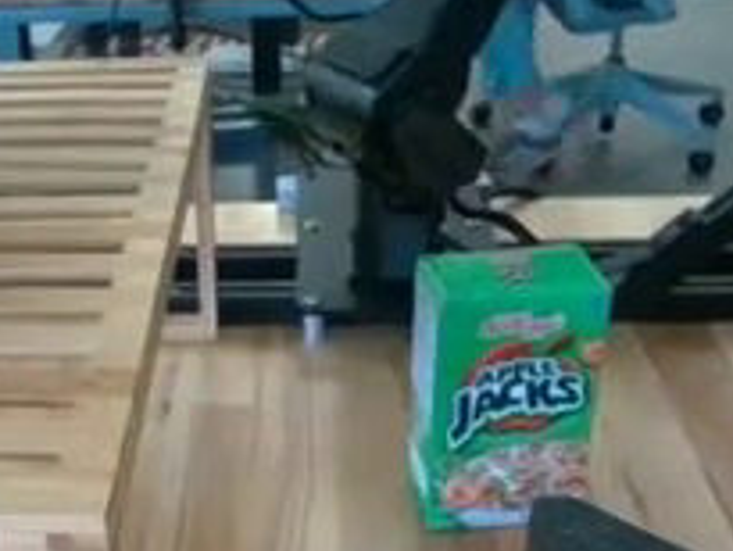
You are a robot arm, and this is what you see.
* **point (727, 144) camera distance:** 330.3 cm
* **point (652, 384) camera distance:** 66.2 cm
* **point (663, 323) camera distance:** 72.5 cm
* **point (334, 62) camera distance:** 66.4 cm
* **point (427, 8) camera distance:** 64.5 cm
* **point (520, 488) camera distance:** 53.7 cm
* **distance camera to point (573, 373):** 51.5 cm
